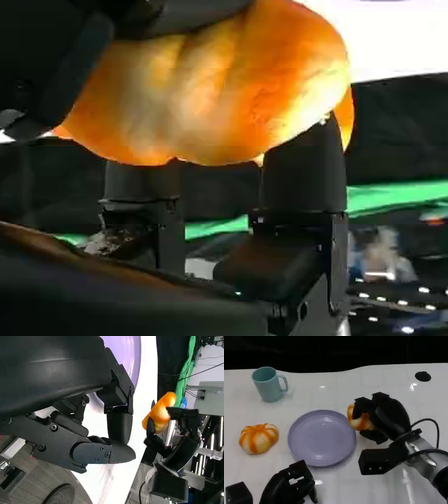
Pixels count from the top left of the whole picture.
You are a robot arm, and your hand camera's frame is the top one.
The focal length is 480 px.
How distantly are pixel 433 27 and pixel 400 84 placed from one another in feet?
1.453

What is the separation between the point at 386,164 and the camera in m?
0.763

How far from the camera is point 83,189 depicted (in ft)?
2.381

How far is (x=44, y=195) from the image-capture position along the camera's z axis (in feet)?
2.384

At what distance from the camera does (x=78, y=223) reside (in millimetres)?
720

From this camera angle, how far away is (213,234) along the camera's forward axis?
31.75 inches

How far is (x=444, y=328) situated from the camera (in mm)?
4946

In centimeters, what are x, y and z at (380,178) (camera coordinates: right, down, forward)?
(25.5, 1.7, 75.7)

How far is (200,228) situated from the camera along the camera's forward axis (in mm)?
723

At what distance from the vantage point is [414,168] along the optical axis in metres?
0.774

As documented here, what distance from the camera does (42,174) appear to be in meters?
0.732

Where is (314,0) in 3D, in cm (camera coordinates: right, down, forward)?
(5.8, -10.6, 30.2)

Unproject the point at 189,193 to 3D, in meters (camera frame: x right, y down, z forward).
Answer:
(-0.048, 0.039, 0.697)
